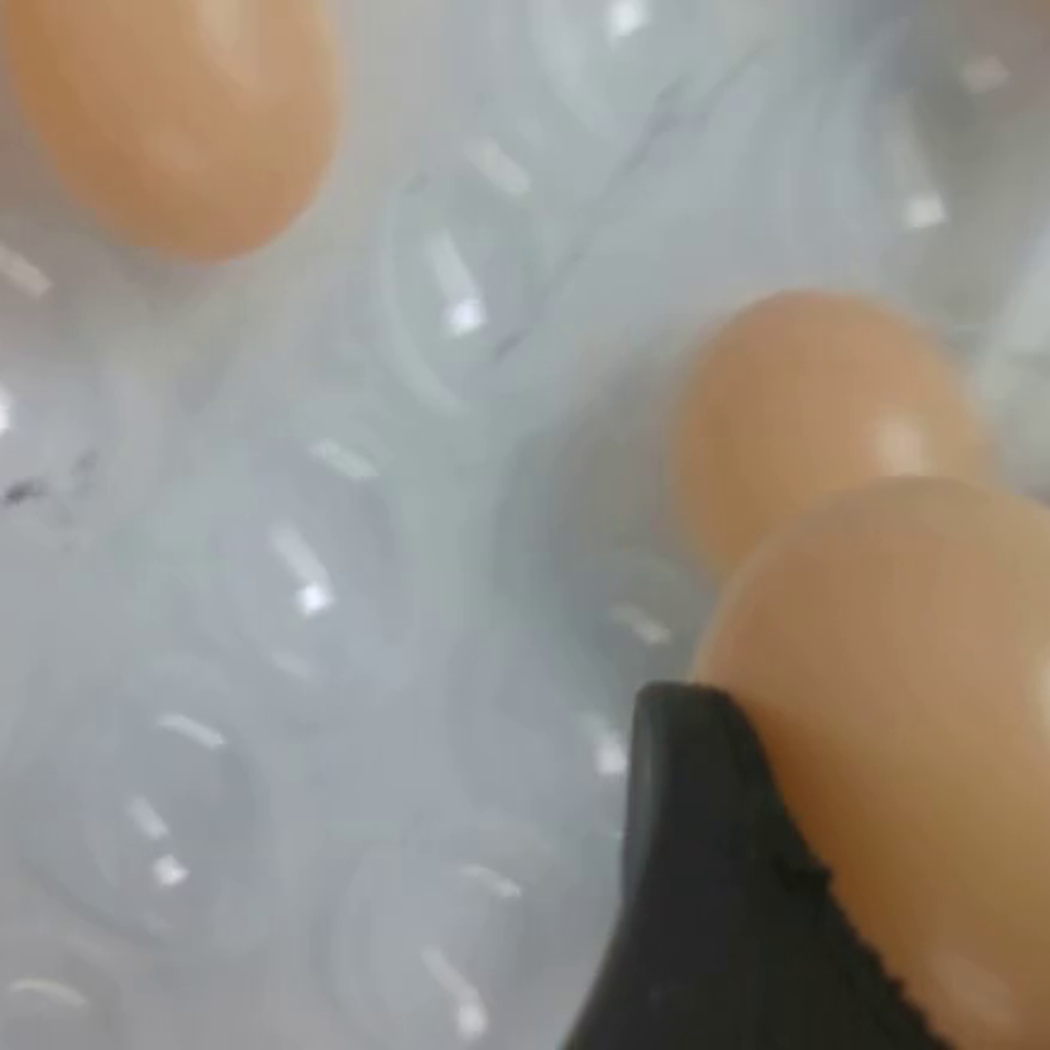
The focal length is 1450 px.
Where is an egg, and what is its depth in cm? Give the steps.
Position in the image: (166, 22)
Endpoints: (15, 81), (336, 81)
Size in pixels = 336 − 15 = 321 px
Actual size ≈ 4.4 cm
Distance = focal length × actual size ÷ size in pixels = 1450 × 4.4 ÷ 321 = 19.9 cm
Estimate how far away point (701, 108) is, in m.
0.236
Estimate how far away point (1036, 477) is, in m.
0.246
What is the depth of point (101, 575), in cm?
24.2
